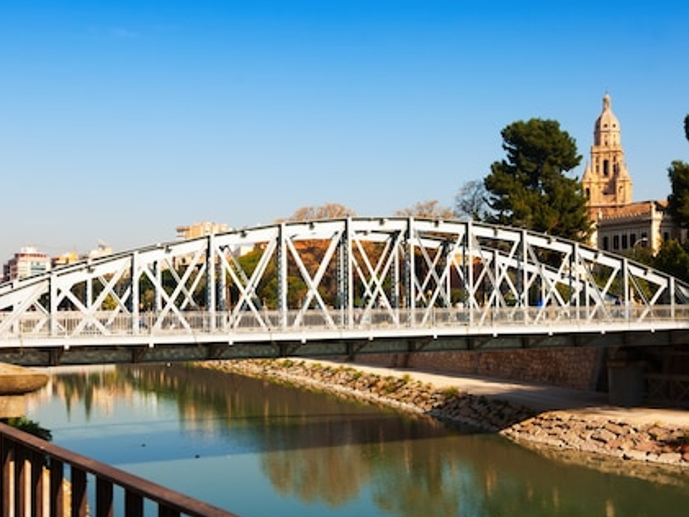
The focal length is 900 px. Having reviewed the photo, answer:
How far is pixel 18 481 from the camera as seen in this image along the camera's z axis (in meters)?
4.13

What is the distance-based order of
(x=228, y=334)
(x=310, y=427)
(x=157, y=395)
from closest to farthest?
(x=228, y=334)
(x=310, y=427)
(x=157, y=395)

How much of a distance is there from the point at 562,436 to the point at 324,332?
1303cm

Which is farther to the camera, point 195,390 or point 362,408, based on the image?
point 195,390

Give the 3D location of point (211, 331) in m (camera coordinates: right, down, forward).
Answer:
(-3.94, 2.17, 26.54)

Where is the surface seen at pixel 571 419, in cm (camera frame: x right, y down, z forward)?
(926, 658, 3708)

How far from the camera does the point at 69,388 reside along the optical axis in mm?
62066

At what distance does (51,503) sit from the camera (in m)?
3.84

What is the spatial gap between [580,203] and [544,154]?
459 centimetres

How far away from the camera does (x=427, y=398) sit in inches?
1809

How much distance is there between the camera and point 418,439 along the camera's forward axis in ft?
122

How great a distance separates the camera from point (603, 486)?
29.2 metres

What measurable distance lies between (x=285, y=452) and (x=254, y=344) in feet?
26.5

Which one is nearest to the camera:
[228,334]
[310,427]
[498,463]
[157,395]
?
[228,334]

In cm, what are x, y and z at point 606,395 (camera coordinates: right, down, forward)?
(1258, 659, 4390)

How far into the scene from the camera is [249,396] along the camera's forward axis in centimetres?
5337

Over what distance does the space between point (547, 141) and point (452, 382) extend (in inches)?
811

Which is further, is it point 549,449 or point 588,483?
point 549,449

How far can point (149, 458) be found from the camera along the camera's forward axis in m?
32.2

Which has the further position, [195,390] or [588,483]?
[195,390]

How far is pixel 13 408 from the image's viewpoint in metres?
4.79

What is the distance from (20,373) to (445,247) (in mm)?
35198

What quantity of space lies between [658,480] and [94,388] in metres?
42.5
